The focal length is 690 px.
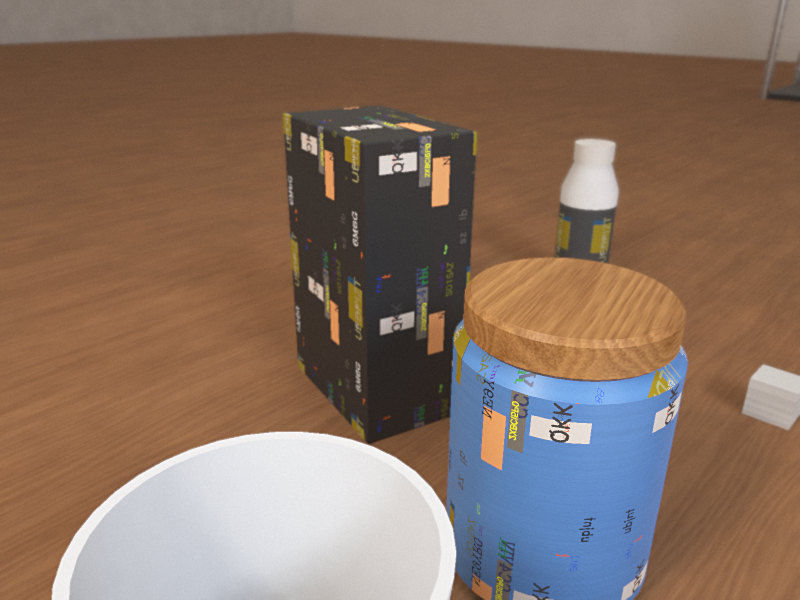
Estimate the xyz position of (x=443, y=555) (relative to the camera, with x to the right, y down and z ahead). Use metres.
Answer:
(0.009, 0.052, 0.140)

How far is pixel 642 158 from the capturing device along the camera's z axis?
1010 millimetres

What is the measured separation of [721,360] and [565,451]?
0.907 ft

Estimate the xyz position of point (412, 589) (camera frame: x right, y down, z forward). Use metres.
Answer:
(0.003, 0.069, 0.165)

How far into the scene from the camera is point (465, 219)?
342 millimetres

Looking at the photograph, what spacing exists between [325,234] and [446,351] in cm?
8.9

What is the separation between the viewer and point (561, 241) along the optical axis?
549mm

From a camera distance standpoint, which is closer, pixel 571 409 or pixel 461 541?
pixel 571 409

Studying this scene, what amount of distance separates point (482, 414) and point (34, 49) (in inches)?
126.69

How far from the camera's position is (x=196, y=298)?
1.758ft

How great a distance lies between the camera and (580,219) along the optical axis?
53.1 centimetres

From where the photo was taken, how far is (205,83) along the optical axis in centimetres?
181.4

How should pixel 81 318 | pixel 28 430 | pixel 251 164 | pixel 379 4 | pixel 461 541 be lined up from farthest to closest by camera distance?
pixel 379 4
pixel 251 164
pixel 81 318
pixel 28 430
pixel 461 541

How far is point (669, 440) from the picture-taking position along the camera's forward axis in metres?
0.239

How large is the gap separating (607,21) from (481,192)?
2.531 meters

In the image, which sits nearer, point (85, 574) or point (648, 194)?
point (85, 574)

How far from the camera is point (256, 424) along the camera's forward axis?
0.380m
